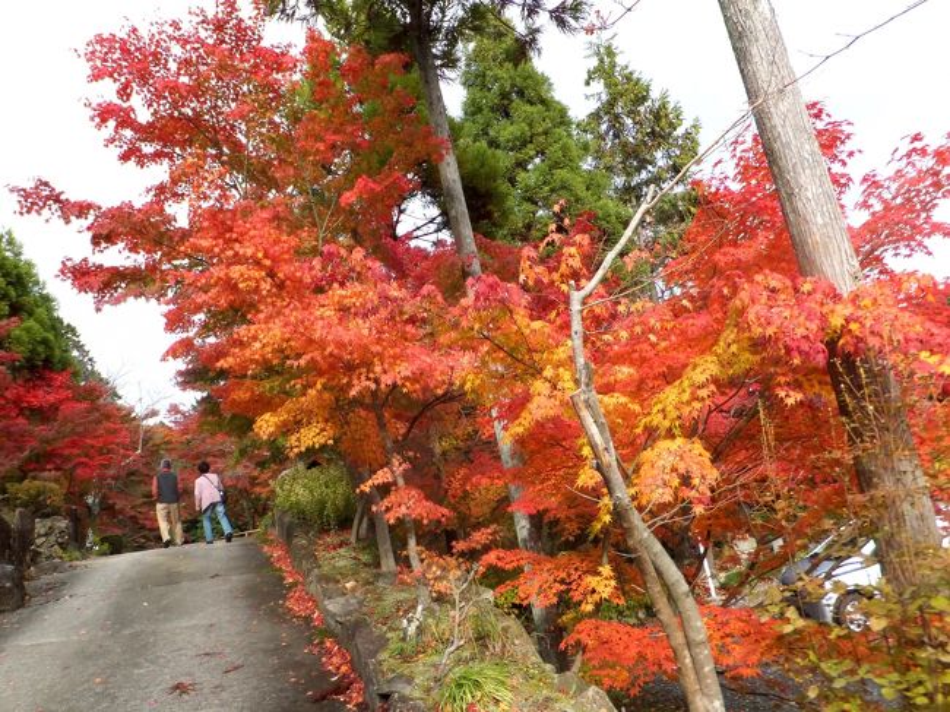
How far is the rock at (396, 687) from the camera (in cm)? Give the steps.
Edge pixels: (375, 690), (413, 686)
Physical size ≈ 30.2 cm
Size in pixels = √((413 − 375)² + (690 − 686)²) = 38 px
Focal length ≈ 630 px
Distance from the camera = focal length × physical size ÷ size in pixels = 630 × 30.2 ÷ 38 = 500.7 cm
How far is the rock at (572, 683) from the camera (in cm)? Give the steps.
Edge pixels: (557, 674), (588, 686)
Physical size ≈ 25.3 cm
Size in pixels = √((588 − 557)² + (686 − 674)²) = 33 px
Distance from the camera = focal length × physical size ÷ size in pixels = 630 × 25.3 ÷ 33 = 483.0 cm
